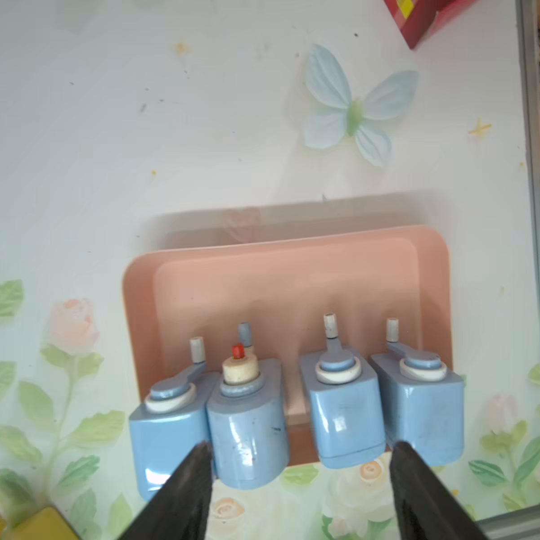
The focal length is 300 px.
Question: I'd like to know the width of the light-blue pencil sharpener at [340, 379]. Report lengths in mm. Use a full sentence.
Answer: To fit around the light-blue pencil sharpener at [340, 379], the fingers should spread 55 millimetres.

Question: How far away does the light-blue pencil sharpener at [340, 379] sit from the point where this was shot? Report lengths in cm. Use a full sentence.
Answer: Seen from the camera, the light-blue pencil sharpener at [340, 379] lies at a depth of 22 centimetres.

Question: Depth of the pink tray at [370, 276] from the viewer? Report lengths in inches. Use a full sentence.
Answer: The distance between the lens and the pink tray at [370, 276] is 12 inches.

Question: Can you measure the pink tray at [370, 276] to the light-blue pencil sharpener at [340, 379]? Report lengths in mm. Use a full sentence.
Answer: Measured in 3D, the distance from the pink tray at [370, 276] to the light-blue pencil sharpener at [340, 379] is 108 millimetres.

